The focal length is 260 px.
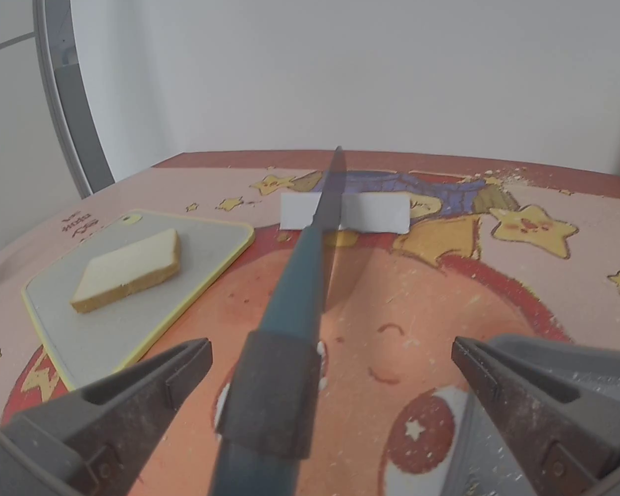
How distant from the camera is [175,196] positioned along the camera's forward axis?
38.5 centimetres

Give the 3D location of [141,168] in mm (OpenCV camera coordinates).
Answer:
(-693, -306, 919)

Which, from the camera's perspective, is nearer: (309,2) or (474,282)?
(474,282)

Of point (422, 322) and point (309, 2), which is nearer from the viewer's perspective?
point (422, 322)

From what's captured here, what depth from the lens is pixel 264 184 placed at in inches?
14.08

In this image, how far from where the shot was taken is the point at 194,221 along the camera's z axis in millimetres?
289

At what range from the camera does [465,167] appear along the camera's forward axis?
0.308m

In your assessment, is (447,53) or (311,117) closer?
(447,53)

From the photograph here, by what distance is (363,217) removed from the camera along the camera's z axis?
21.8 centimetres

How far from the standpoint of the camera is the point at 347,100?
0.390m

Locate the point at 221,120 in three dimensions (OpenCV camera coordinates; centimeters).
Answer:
(-22.0, -30.1, 56.0)

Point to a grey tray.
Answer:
[612, 381]

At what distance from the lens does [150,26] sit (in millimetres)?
497

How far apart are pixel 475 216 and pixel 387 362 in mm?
169

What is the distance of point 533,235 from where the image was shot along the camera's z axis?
0.173 meters

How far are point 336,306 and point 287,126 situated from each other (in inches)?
16.88

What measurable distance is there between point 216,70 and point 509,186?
2.000 feet

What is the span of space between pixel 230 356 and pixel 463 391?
0.122 m
